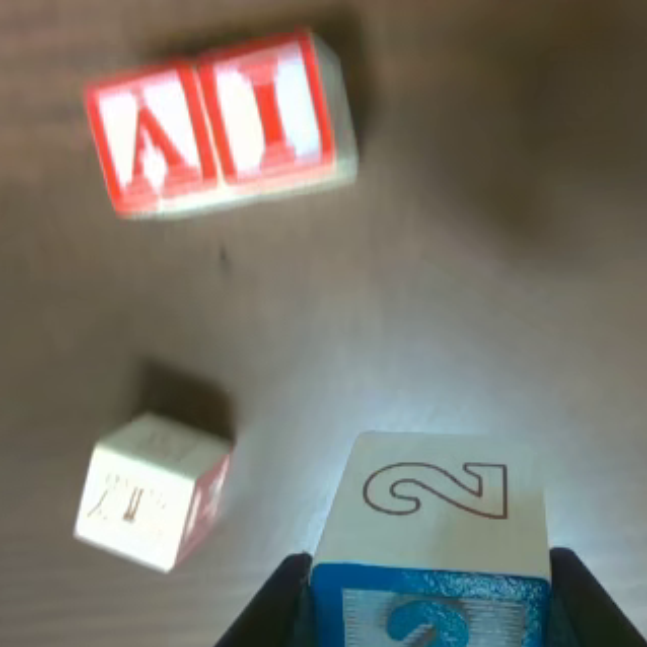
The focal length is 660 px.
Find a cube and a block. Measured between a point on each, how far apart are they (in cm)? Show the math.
Cube: pixel (218, 128), depth ~ 16.0 cm
Block: pixel (430, 574), depth ~ 7.9 cm
Gap in the image plane ~ 9.7 cm
Depth gap = 16.0 - 7.9 = 8.1 cm
Distance = sqrt(gap in the image plane**2 + depth gap**2) = sqrt(9.7**2 + 8.1**2) = 12.6 cm
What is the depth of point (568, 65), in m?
0.178
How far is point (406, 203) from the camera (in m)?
0.189
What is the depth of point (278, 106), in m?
0.158
